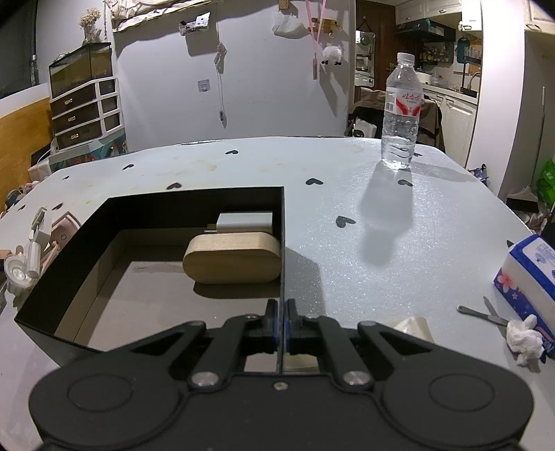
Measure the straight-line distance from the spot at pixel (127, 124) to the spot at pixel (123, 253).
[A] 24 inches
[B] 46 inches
B
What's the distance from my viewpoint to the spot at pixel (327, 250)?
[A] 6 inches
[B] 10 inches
B
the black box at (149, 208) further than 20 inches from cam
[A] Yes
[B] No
B
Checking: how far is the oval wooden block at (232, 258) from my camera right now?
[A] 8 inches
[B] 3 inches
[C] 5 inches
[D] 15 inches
A
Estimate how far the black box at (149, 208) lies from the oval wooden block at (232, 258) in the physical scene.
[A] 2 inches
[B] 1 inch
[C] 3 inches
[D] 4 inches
D
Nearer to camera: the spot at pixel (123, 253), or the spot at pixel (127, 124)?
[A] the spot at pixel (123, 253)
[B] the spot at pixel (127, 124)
A
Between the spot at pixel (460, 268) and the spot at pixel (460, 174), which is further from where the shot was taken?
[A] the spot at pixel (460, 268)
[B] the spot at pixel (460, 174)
B
